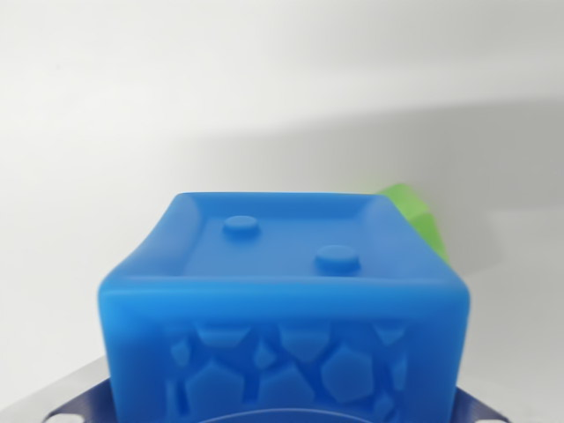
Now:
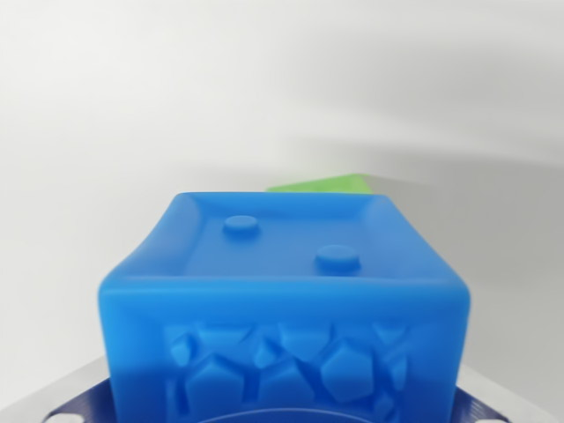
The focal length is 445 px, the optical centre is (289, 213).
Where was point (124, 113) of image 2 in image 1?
[170, 182]
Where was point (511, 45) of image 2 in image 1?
[523, 23]
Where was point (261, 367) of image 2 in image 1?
moved
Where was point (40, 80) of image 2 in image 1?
[88, 173]
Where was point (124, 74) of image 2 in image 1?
[162, 148]
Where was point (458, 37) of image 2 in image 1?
[468, 29]
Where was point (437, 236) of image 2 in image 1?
[494, 223]
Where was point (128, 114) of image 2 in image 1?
[173, 182]
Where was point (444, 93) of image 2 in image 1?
[467, 86]
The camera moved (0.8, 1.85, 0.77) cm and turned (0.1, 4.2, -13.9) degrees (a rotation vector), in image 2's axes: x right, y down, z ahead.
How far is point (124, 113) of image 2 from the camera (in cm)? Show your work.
Same point in image 1: (170, 182)
Lens distortion: small
Without the rotation = (170, 182) rotated by (-0.1, -4.2, 13.9) degrees = (146, 150)
Shift in y = 150 − 113 = 37 px
Pixels from centre = 150 − 213 = -63 px
Depth = (focal length × move down − pixels from centre × move ahead) ÷ shift = (445 × 1.85 − (-63) × 0.77) ÷ 37 = (823.25 − (-48.51)) ÷ 37 = 871.76 ÷ 37 = 23.6 cm
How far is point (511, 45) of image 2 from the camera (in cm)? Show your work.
Same point in image 1: (523, 23)
Lens distortion: small
Without the rotation = (523, 23) rotated by (-0.1, -4.2, 13.9) degrees = (520, 87)
Shift in y = 87 − 45 = 42 px
Pixels from centre = 87 − 213 = -126 px
Depth = (focal length × move down − pixels from centre × move ahead) ÷ shift = (445 × 1.85 − (-126) × 0.77) ÷ 42 = (823.25 − (-97.02)) ÷ 42 = 920.27 ÷ 42 = 21.9 cm
